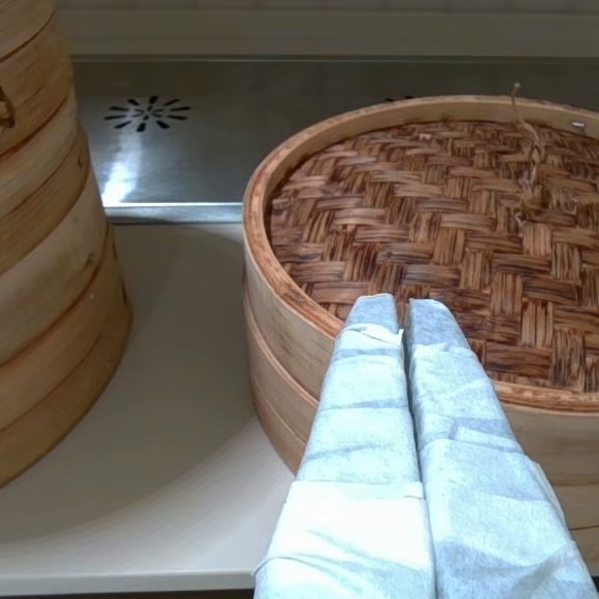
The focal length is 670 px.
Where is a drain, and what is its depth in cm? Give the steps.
Location: (136, 113)
Endpoints: (104, 119), (191, 109)
Apparent size = sqrt((191 - 104)^2 + (119 - 109)^2) = 88 px
Physical size ≈ 7.7 cm
Depth = focal length * physical size / apparent size = 670 * 7.7 / 88 = 58.6 cm
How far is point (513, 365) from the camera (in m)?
0.26
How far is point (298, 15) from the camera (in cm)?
68.1
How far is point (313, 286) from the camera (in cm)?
29.5
